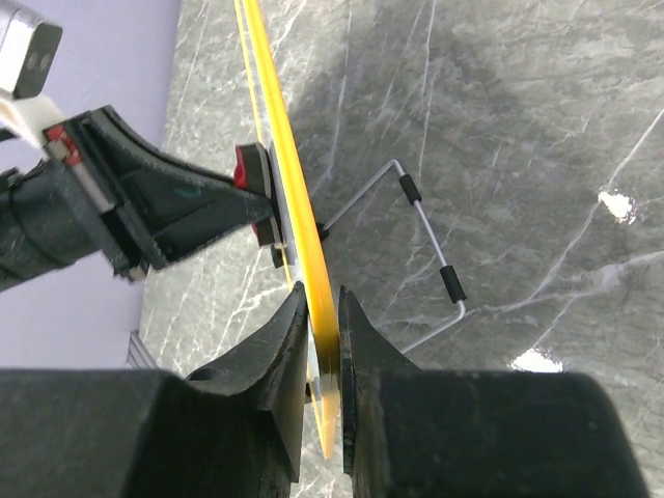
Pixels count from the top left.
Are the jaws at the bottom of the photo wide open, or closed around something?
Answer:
Closed around something
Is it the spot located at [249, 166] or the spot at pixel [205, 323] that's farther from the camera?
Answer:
The more distant is the spot at pixel [205, 323].
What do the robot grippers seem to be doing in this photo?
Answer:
Gripping a thin, yellow-edged object
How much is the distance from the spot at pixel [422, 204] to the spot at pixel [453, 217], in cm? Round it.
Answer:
Approximately 3 centimetres.
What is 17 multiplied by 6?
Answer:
102
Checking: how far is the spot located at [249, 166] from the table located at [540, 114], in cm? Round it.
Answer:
roughly 19 centimetres
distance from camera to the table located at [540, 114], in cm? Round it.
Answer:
The depth is 27 centimetres.
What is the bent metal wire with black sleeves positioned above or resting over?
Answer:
A grey marbled surface
